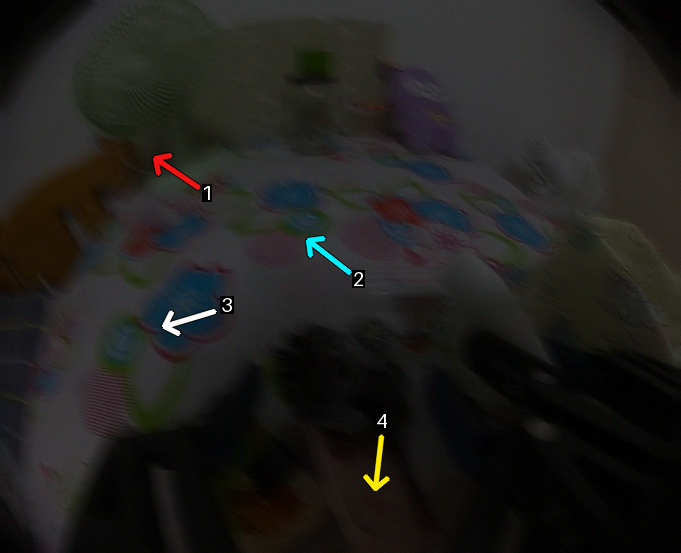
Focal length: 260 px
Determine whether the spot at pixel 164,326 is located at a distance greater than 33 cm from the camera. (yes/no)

no

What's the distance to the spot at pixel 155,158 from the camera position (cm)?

40.3 cm

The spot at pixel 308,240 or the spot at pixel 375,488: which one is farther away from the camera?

the spot at pixel 308,240

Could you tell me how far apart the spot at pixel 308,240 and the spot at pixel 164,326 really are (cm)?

14.3 cm

